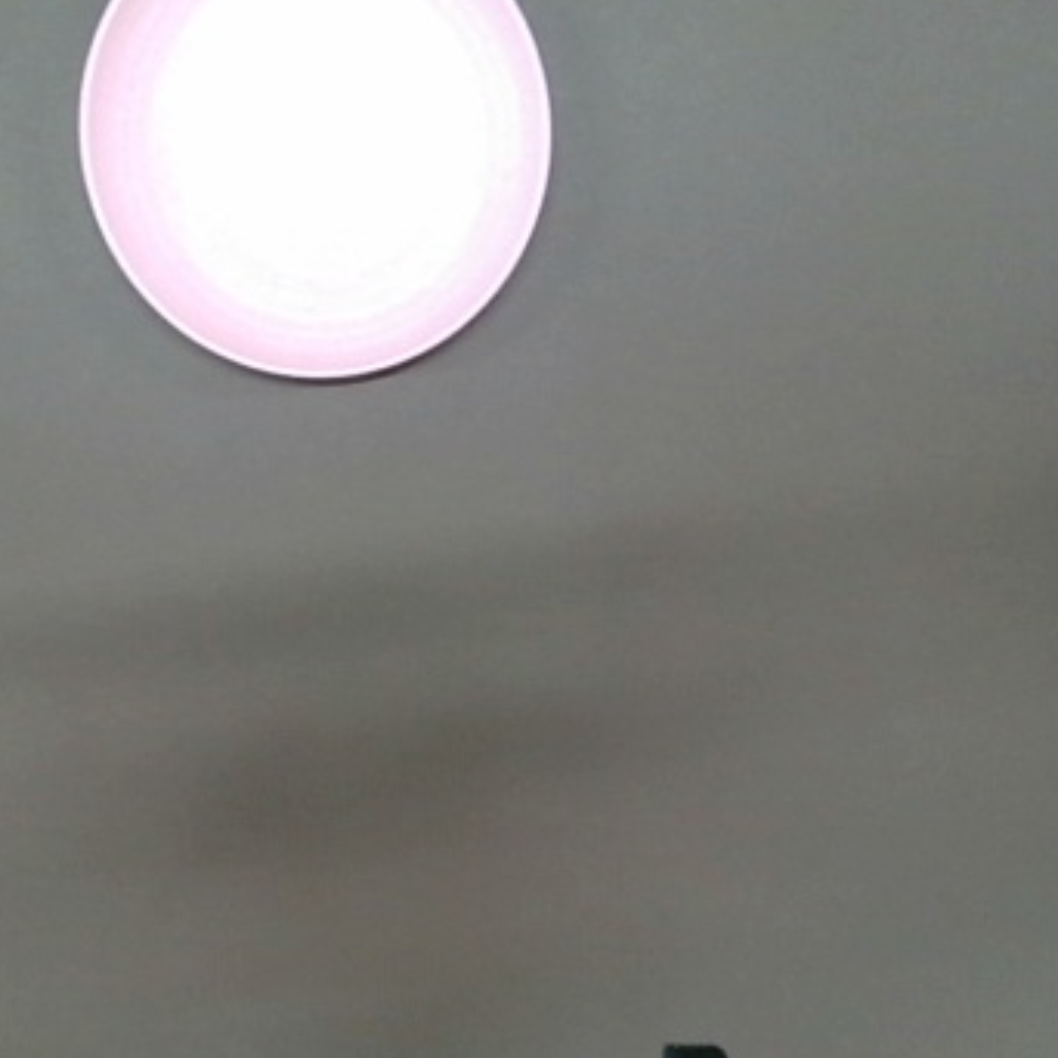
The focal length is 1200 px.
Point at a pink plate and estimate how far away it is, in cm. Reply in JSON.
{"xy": [310, 85], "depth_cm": 51.1}
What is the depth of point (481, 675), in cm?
58.1
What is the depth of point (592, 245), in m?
0.54
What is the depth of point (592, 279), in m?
0.54
